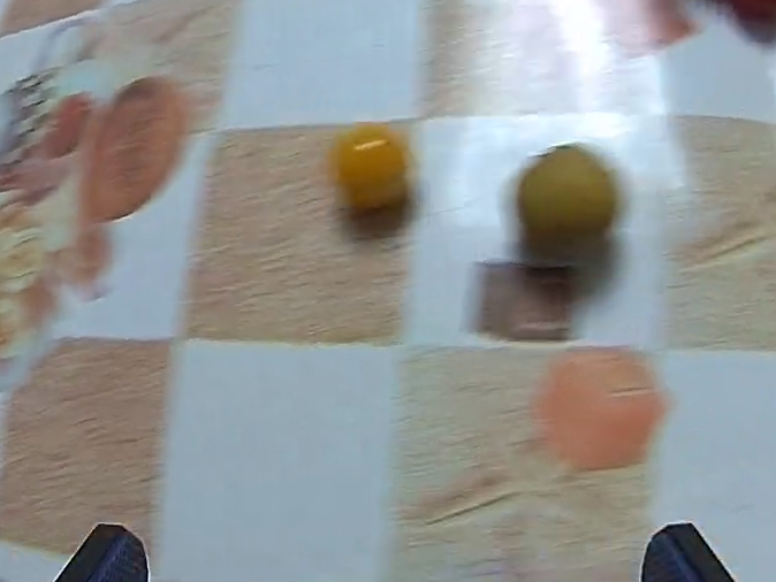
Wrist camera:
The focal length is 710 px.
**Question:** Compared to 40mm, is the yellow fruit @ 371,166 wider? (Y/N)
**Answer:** N

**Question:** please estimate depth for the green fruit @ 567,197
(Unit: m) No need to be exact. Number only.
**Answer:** 0.15

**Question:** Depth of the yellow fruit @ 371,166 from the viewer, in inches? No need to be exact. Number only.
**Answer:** 7

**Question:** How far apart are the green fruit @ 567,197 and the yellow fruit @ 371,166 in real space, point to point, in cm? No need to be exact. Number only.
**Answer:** 5

